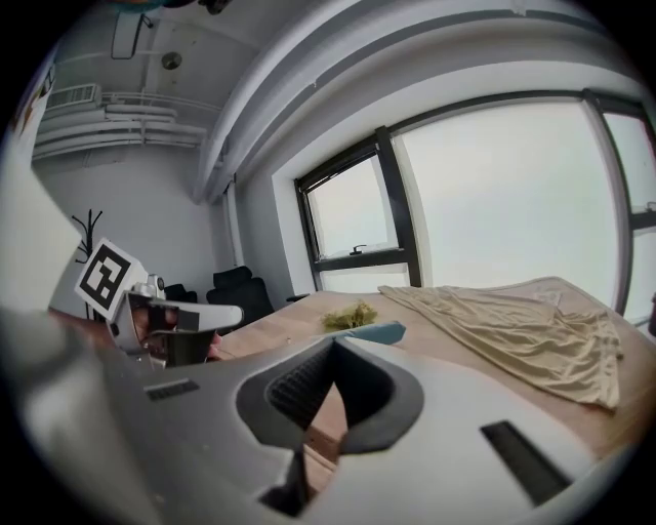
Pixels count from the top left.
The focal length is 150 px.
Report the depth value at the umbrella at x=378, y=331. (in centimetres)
35.6 cm
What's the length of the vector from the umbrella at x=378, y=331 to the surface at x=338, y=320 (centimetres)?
19.3 cm
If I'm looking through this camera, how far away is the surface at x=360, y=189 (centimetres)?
114.9 cm
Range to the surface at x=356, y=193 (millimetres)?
1178 mm
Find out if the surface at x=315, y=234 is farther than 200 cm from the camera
No
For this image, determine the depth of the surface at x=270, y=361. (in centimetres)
6.6 cm
